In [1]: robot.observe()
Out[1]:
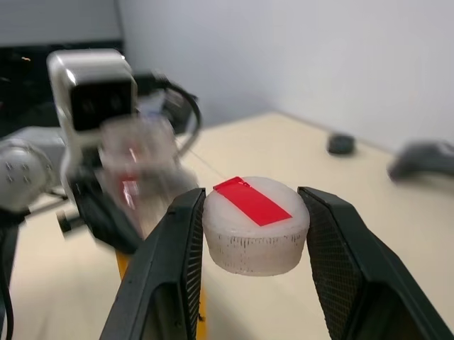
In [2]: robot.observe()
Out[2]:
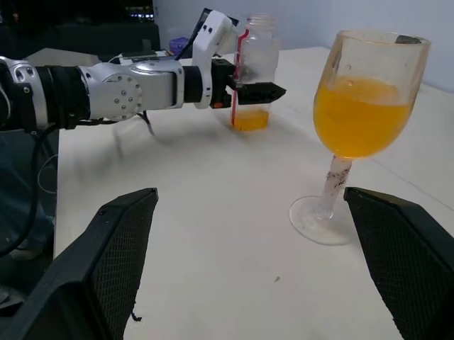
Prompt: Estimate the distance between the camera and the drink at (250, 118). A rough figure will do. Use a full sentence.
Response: From where the picture was taken, the drink at (250, 118) is about 16 inches away.

